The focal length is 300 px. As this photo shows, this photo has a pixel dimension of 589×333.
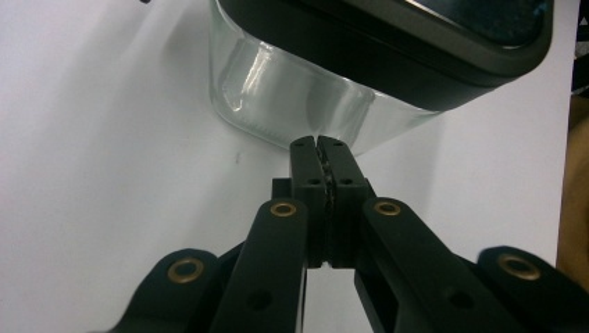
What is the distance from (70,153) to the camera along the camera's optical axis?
11.2 cm

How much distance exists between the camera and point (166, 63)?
0.127 meters

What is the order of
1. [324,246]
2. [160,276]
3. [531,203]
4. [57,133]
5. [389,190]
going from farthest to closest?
[531,203] > [389,190] > [57,133] > [324,246] > [160,276]

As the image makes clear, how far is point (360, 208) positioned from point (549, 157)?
162 millimetres

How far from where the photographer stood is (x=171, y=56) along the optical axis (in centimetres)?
12.9

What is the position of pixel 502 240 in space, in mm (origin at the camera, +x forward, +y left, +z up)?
(155, -108, -38)

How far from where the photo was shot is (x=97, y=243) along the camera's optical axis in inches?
4.27

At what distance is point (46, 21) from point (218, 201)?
99mm

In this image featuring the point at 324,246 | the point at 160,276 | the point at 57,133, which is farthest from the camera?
the point at 57,133

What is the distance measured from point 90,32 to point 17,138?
0.050 meters

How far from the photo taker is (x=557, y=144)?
0.179m

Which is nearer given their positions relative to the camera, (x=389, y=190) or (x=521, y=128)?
(x=389, y=190)

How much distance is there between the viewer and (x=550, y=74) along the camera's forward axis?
0.190 metres

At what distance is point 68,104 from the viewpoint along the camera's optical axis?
115 mm

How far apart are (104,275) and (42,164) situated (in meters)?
0.047

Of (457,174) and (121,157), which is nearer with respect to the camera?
(121,157)

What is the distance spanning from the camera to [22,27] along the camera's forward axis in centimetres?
11.6

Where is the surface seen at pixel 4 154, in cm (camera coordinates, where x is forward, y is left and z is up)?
(10.6, 10.3, 0.4)

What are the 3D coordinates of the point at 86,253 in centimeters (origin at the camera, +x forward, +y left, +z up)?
(10.7, 7.4, -3.1)

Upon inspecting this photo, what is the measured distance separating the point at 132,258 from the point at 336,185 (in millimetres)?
82

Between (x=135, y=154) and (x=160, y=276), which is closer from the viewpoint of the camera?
(x=160, y=276)

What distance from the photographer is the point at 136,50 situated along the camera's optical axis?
0.411ft

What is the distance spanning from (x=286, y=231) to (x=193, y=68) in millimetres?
94
